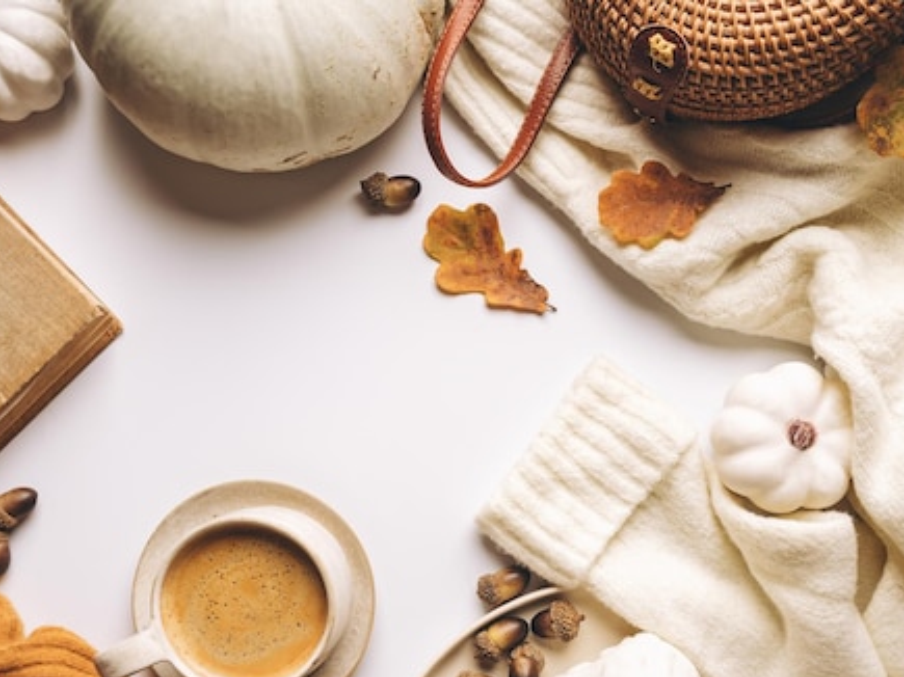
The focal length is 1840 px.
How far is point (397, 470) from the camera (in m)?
1.027
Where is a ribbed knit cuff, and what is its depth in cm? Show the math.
Location: (585, 474)
Edge pixels: (520, 557), (649, 393)
Apparent size = √((649 − 520)² + (557 − 393)²) = 209 px
Physical size ≈ 11.4 cm
Depth = focal length × physical size ÷ apparent size = 1840 × 11.4 ÷ 209 = 100.4 cm
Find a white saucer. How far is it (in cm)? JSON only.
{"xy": [358, 601], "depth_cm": 99.9}
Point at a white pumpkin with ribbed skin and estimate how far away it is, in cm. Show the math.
Location: (784, 439)
Edge pixels: (778, 511), (794, 362)
Apparent size = √((794 − 778)² + (511 − 362)²) = 150 px
Physical size ≈ 8.0 cm
Depth = focal length × physical size ÷ apparent size = 1840 × 8.0 ÷ 150 = 98.1 cm
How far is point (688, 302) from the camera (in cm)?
101.6
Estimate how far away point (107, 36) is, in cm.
96.6
